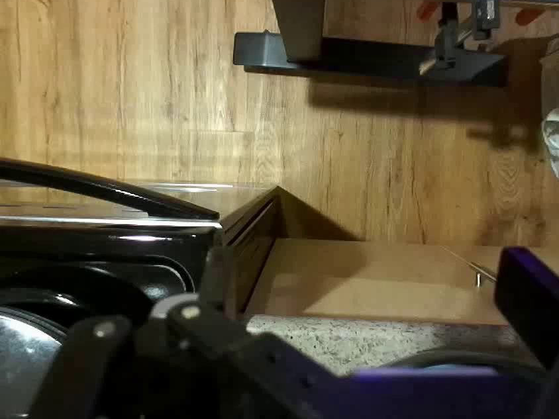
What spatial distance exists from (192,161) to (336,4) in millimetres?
540

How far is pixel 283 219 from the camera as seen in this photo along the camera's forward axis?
1293mm

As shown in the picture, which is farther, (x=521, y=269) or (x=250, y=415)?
(x=521, y=269)

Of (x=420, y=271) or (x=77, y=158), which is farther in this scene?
(x=77, y=158)

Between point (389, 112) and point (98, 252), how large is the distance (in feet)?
3.245

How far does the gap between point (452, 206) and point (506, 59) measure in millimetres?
385

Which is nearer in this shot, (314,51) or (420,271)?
(420,271)

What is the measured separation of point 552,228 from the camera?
1260 millimetres

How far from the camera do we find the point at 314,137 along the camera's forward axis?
4.176 feet

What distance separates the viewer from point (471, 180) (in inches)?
49.61

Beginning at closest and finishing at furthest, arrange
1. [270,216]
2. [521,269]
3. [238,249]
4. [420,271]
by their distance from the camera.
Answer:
[521,269] → [238,249] → [420,271] → [270,216]

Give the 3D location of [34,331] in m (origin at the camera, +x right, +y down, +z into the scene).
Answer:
(-0.179, 0.090, 0.354)

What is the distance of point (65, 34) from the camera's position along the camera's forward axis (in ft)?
4.236

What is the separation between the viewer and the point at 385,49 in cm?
116.4

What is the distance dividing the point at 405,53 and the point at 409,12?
0.405 feet

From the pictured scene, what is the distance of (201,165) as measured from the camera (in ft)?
4.252

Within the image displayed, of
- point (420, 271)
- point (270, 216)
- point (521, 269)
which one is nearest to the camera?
point (521, 269)

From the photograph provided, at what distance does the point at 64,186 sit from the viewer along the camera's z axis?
49.5 cm

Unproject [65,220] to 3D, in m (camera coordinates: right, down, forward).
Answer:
(-0.193, 0.010, 0.438)

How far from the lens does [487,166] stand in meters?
1.256

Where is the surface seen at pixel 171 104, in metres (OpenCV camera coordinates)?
(-0.286, -0.276, 1.289)

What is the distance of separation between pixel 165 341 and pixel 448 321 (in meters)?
0.421

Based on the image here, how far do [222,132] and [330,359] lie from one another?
90.8cm
